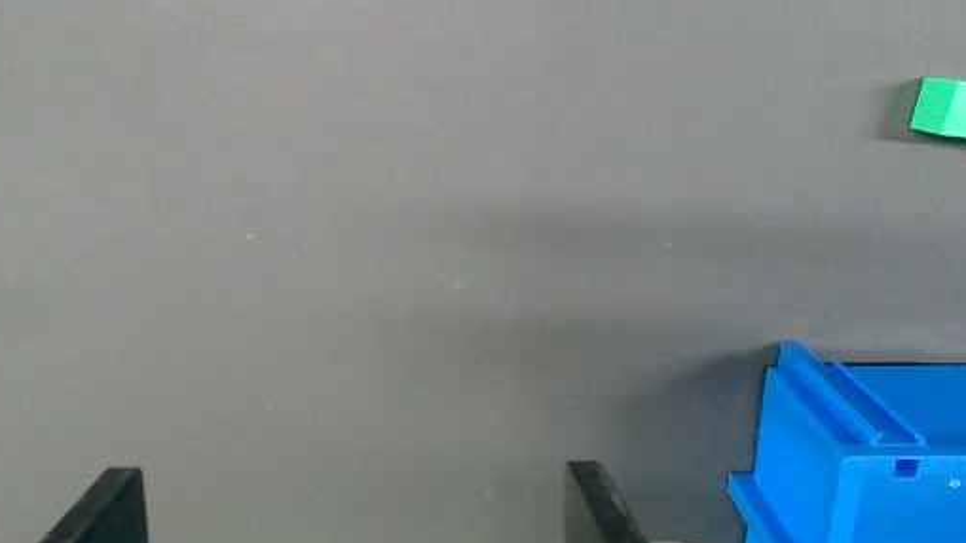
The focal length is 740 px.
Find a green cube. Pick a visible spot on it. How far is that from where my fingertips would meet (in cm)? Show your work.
Where the fingertips would meet: pixel (358, 514), depth ~ 16.4 cm
Green cube: pixel (957, 109), depth ~ 46.3 cm
Forward = object depth - fingertip depth = 46.3 - 16.4 = 29.9 cm
Right of the fingertips ~ 36.2 cm
Down from the fingertips ~ -14.3 cm
Straight-line distance = sqrt(forward**2 + right**2 + down**2) = sqrt(29.9**2 + 36.2**2 + (-14.3)**2) = 49.1 cm
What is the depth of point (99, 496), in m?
0.137
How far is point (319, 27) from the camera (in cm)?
50.4
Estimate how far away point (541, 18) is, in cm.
49.5
